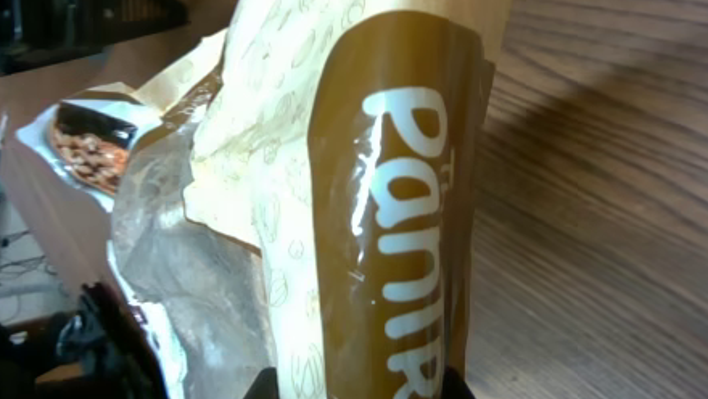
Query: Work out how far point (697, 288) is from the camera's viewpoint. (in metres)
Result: 0.208
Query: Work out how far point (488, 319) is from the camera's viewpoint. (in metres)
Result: 0.270
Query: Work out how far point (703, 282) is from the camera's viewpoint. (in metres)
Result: 0.207
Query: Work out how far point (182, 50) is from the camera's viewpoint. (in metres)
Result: 0.478
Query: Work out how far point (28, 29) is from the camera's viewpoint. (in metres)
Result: 0.308
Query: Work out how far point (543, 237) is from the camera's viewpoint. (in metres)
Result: 0.252
